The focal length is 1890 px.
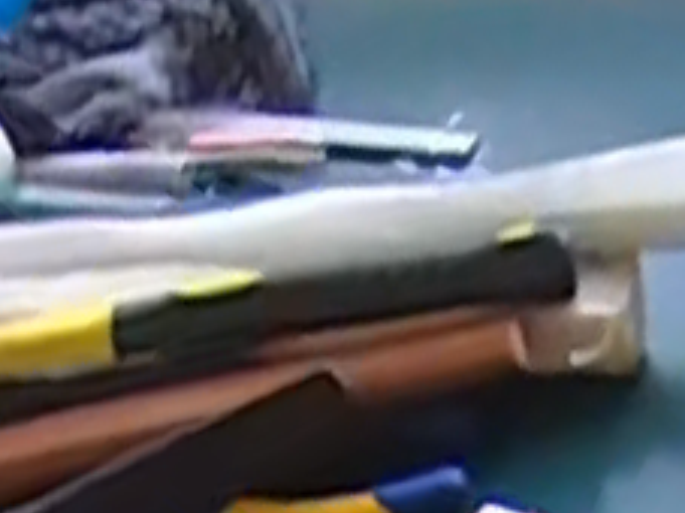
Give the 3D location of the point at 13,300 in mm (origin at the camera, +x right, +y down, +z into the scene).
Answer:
(-106, 14, 632)

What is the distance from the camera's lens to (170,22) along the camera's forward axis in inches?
32.12

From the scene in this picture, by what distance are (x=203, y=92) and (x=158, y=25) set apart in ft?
0.109

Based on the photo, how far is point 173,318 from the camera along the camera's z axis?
0.579 m

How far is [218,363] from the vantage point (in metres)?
0.577

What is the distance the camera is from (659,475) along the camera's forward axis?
0.559m

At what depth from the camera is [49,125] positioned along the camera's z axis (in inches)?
29.78

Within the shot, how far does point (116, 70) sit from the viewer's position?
798mm

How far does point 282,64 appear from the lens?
814 millimetres

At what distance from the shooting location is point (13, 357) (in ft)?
1.936

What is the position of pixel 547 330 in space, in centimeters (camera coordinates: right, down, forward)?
(6.1, 2.2, 55.7)

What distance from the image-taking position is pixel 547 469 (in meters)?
0.557

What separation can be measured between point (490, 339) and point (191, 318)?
0.302ft

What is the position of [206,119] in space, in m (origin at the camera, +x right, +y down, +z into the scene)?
(-0.056, -0.057, 0.806)
